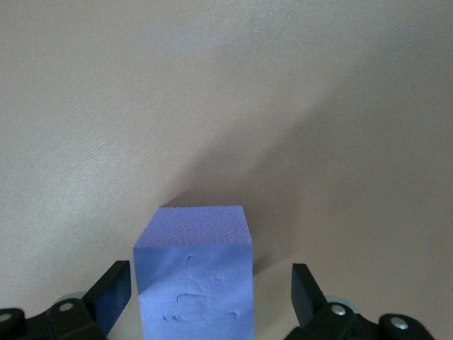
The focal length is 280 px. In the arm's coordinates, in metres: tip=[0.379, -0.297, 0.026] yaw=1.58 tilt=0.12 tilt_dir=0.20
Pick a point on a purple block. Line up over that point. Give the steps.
Purple block: at (195, 280)
Spot straight below the gripper: (211, 276)
Offset right in the picture ≈ -0.007 m
Offset up in the picture ≈ 0.015 m
Picture right, in the arm's axes = (cos(yaw), sin(yaw)) = (cos(1.58), sin(1.58)) = (-0.009, 1.000)
Picture up, in the arm's axes = (-sin(yaw), cos(yaw)) = (-1.000, -0.009)
Move = offset right * picture right + offset up * picture up = -0.007 * (-0.009, 1.000) + 0.015 * (-1.000, -0.009) = (-0.015, -0.007) m
Goal = tip + move = (0.379, -0.297) + (-0.015, -0.007) = (0.364, -0.304) m
Length of the move = sqrt((-0.015)^2 + (-0.007)^2) = 0.017 m
Already lined up (within 0.02 m)? 0.017 < 0.02, so yes
